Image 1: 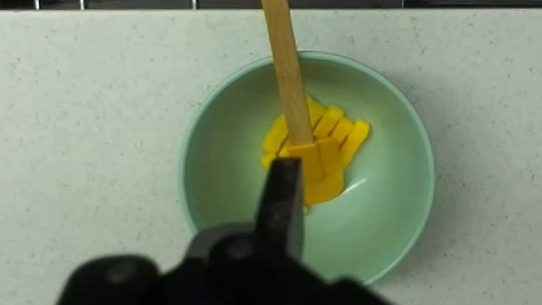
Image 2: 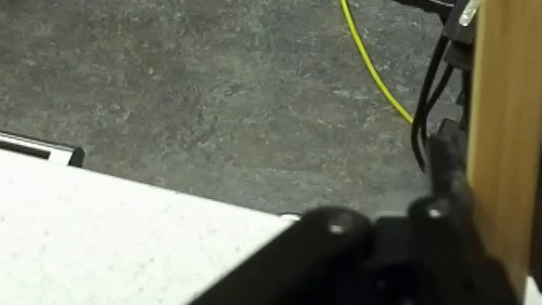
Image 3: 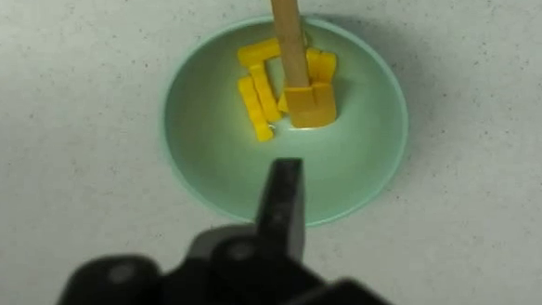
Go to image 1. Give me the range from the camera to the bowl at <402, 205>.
Roughly 46.8 cm
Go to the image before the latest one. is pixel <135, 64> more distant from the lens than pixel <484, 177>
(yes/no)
Yes
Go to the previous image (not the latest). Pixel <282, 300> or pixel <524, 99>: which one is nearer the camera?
Pixel <282, 300>
